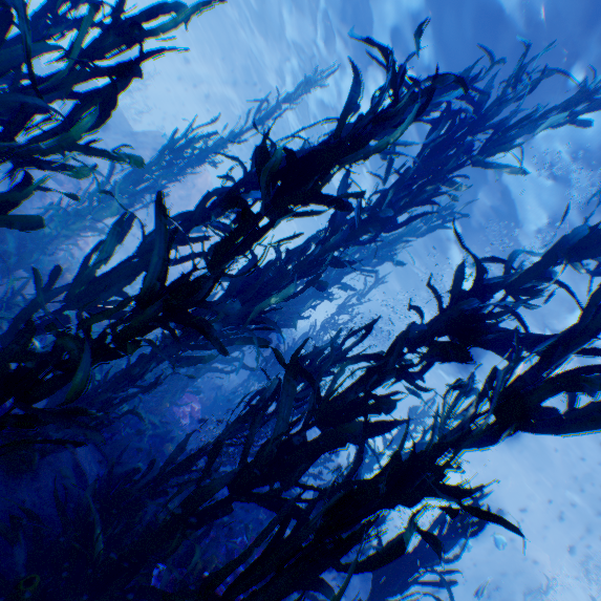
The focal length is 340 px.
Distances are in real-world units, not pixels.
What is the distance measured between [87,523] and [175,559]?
4.39 ft

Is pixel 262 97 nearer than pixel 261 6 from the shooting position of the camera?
No

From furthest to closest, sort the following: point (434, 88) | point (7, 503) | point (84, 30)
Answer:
point (7, 503) > point (84, 30) > point (434, 88)

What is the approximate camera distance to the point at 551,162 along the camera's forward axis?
937cm

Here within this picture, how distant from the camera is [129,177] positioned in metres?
6.48

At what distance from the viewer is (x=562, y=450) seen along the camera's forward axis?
57.2 ft

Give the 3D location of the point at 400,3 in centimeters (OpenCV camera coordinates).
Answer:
(315, -929, 1076)

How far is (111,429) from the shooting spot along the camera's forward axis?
15.9 ft

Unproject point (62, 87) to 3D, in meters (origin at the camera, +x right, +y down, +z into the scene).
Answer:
(-1.77, -1.58, 2.62)

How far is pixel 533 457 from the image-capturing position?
2100 centimetres

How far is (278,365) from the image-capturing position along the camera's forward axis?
997 centimetres

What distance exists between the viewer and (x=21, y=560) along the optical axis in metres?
2.52

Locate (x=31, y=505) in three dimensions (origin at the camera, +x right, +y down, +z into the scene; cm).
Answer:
(-257, 197, 324)

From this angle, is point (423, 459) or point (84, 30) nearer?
point (423, 459)

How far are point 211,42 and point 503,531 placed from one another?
145 feet

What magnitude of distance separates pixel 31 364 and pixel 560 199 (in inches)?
492

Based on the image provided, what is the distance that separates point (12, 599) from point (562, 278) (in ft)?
47.2

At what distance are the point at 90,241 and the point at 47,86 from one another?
359 inches

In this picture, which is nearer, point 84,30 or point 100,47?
point 84,30

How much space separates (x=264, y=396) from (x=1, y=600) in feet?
7.32

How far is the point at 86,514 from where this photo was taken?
2879mm

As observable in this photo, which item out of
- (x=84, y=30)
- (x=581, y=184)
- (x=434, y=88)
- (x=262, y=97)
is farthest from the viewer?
(x=262, y=97)

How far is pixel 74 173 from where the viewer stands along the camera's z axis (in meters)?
2.68
